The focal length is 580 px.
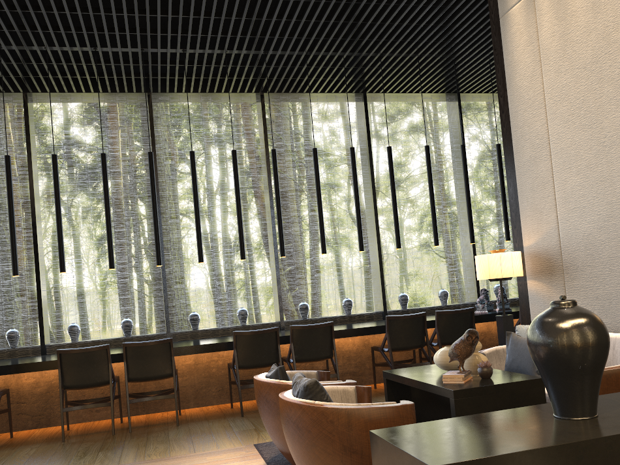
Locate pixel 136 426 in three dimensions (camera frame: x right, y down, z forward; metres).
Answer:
(-1.67, 1.87, 5.43)

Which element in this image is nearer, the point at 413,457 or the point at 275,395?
the point at 413,457

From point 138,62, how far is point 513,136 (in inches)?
172

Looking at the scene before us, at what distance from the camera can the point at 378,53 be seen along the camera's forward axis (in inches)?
281

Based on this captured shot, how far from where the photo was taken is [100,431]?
5355mm

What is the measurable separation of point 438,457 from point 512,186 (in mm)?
3672

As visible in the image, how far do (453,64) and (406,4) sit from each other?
5.98 ft

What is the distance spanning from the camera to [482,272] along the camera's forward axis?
4828 mm

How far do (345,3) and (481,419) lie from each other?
511 centimetres

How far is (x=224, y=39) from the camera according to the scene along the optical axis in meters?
6.90

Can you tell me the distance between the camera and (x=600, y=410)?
2368 millimetres

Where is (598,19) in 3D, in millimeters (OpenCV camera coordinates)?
(1991, -1469, 4119)

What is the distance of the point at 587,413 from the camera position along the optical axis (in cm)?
224

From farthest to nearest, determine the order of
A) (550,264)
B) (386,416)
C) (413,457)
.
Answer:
(550,264), (386,416), (413,457)

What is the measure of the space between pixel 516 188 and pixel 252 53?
3.42m

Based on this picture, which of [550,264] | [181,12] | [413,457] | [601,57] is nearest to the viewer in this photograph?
[413,457]

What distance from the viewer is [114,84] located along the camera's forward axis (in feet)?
24.8

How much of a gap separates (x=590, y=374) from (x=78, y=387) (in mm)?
4522

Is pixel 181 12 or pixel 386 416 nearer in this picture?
pixel 386 416

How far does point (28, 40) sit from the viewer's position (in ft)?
21.3

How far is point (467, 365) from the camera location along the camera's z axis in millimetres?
3471

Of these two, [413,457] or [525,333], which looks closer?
[413,457]

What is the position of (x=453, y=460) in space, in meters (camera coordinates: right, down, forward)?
(0.47, 0.75, 1.86)
